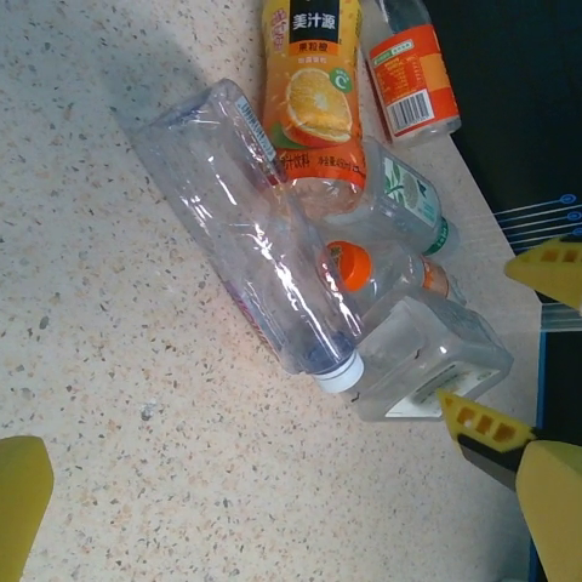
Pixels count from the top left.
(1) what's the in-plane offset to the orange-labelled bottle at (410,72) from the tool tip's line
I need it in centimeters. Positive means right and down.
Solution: (+10.0, -5.8)
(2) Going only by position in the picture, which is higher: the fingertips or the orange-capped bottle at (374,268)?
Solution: the orange-capped bottle at (374,268)
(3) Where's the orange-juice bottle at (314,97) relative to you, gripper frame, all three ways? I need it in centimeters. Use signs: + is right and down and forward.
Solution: (+1.6, -5.0, +21.2)
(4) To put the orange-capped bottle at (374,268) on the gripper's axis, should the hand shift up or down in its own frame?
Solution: down
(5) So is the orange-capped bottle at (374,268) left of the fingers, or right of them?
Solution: right
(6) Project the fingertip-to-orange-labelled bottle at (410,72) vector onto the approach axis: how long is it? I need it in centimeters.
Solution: 35.1
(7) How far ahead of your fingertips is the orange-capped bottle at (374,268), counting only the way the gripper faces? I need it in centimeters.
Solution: 21.0
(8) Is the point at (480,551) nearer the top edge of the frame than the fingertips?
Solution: no
